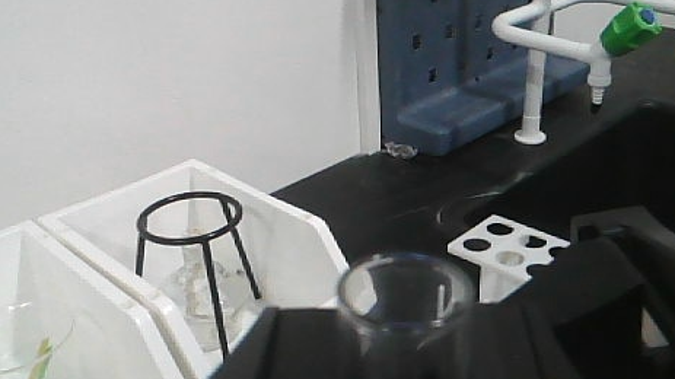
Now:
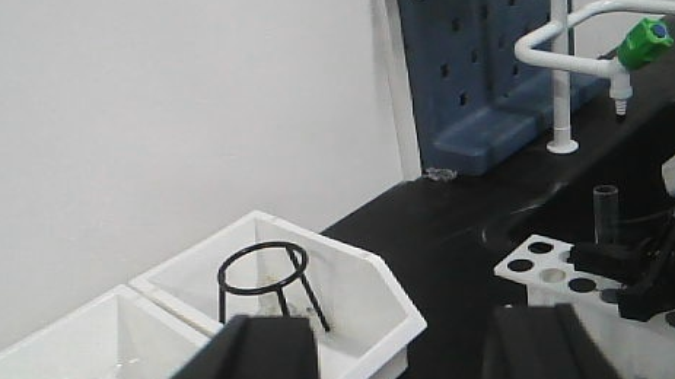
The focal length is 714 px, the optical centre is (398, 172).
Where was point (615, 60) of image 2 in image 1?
[598, 44]
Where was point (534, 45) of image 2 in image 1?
[514, 23]
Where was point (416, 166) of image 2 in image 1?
[375, 139]
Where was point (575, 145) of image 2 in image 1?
[543, 136]
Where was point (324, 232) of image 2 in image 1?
[269, 193]
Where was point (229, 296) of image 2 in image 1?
[149, 245]
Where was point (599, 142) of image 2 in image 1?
[568, 136]
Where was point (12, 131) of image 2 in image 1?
out of view
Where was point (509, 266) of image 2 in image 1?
[464, 244]
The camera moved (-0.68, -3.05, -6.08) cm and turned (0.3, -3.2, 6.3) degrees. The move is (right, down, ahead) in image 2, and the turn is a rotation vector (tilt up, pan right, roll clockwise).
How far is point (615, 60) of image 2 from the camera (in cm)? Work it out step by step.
Same point in image 1: (598, 44)
Lens distortion: small
Corrected for the turn = (598, 44) rotated by (-0.3, 3.2, -6.3) degrees = (626, 22)
Parallax in y = 22 - 60 = -38 px
Pixels from centre = 22 - 172 = -150 px
Depth = (focal length * move down - pixels from centre * move ahead) / parallax = (714 * (-3.05) - (-150) * (-6.08)) / (-38) = (-2177.7 - 912) / (-38) = -3089.7 / (-38) = 81.3 cm
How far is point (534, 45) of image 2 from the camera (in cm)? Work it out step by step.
Same point in image 1: (514, 23)
Lens distortion: small
Corrected for the turn = (514, 23) rotated by (-0.3, 3.2, -6.3) degrees = (538, 11)
Parallax in y = 11 - 45 = -34 px
Pixels from centre = 11 - 172 = -161 px
Depth = (focal length * move down - pixels from centre * move ahead) / parallax = (714 * (-3.05) - (-161) * (-6.08)) / (-34) = (-2177.7 - 978.88) / (-34) = -3156.58 / (-34) = 92.8 cm
